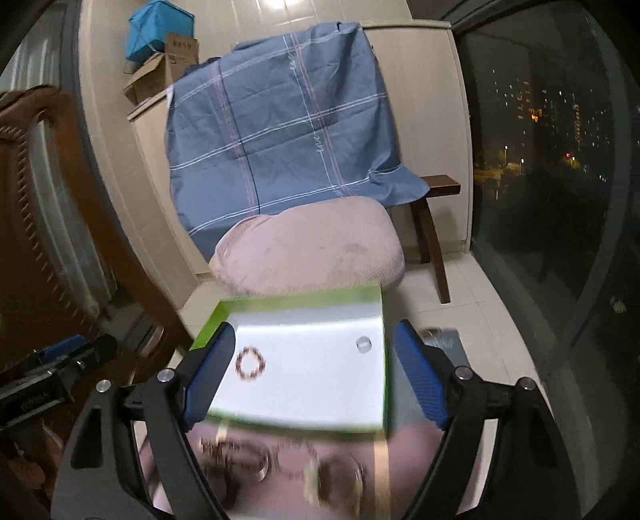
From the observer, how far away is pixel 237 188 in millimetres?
918

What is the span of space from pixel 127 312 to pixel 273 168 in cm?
112.7

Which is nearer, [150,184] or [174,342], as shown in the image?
[174,342]

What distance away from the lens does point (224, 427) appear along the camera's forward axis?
26.5cm

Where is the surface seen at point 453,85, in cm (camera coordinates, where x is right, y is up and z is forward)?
(55.0, 70.1, 69.1)

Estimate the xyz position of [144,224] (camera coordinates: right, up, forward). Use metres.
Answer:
(-0.895, 0.183, 1.042)

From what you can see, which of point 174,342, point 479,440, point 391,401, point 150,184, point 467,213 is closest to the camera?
point 479,440

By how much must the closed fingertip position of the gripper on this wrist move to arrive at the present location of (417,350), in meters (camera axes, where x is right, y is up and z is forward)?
(0.039, 0.000, -0.042)

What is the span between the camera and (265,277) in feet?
1.364

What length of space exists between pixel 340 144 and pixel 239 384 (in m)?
0.848

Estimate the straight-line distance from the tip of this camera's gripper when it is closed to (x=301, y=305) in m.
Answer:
0.254

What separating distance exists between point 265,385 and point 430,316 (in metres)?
0.739

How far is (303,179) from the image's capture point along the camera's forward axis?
92.0 centimetres

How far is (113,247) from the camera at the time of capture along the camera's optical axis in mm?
271

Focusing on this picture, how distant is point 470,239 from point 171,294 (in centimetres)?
161.8

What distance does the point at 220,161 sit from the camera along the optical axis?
900mm

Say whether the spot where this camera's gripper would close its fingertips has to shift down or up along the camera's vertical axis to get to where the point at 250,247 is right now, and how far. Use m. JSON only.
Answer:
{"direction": "up", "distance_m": 0.064}

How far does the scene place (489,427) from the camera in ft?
1.423

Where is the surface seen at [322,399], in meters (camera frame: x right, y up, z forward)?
(0.007, -0.180, 0.281)

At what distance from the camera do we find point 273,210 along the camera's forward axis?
885 millimetres

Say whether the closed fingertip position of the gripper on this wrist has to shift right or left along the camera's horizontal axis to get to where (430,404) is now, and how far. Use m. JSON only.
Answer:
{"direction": "right", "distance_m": 0.038}

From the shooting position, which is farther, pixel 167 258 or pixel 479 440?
pixel 167 258

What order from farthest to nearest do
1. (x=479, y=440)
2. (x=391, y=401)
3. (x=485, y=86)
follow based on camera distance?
(x=485, y=86)
(x=391, y=401)
(x=479, y=440)

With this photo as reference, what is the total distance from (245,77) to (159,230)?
0.897m

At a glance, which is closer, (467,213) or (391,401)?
(391,401)

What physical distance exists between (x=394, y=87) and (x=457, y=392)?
1010 mm

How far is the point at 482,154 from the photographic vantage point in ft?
2.664
